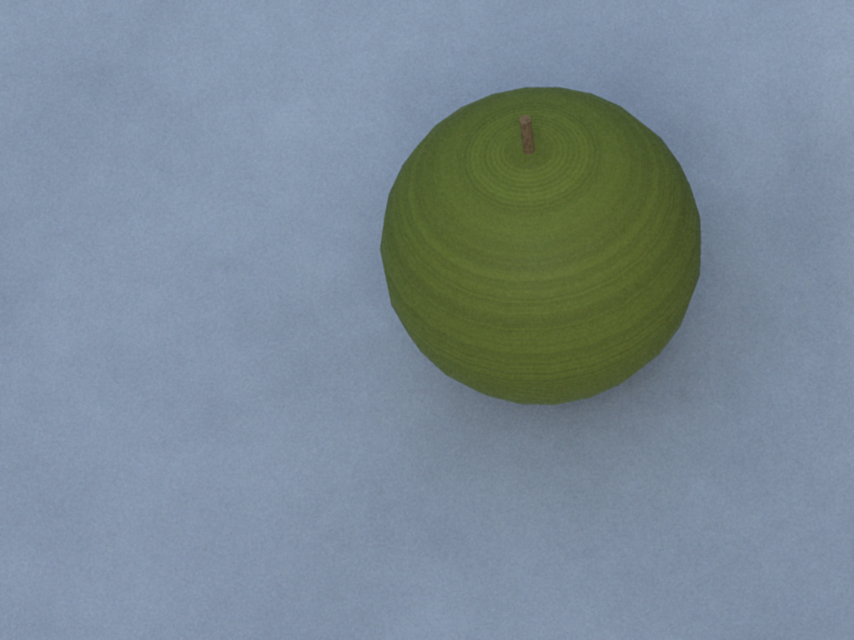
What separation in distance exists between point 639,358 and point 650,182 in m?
0.039

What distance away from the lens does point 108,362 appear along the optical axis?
590 mm

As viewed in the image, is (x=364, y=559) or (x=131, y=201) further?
(x=131, y=201)

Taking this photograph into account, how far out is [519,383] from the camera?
0.536m

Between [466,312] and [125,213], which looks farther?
[125,213]

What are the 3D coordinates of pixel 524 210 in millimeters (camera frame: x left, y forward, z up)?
(-21, 520, 23)

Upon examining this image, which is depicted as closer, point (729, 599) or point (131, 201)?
point (729, 599)

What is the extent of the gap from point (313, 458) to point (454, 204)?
3.04 inches

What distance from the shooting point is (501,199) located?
1.712ft

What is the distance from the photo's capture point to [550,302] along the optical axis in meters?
0.520

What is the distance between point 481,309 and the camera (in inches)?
20.63

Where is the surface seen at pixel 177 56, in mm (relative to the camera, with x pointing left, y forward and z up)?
(66, 648, 70)

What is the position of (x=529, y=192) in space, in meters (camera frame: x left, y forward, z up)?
(-0.022, 0.521, 0.027)

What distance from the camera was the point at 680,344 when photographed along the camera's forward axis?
0.574 metres

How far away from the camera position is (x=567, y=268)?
51.9cm

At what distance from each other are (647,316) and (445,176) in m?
0.053

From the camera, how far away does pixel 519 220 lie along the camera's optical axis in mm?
520

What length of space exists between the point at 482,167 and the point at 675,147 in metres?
0.097

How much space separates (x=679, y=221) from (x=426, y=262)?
56 mm

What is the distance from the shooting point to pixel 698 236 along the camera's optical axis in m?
0.543

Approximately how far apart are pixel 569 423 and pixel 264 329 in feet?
0.262
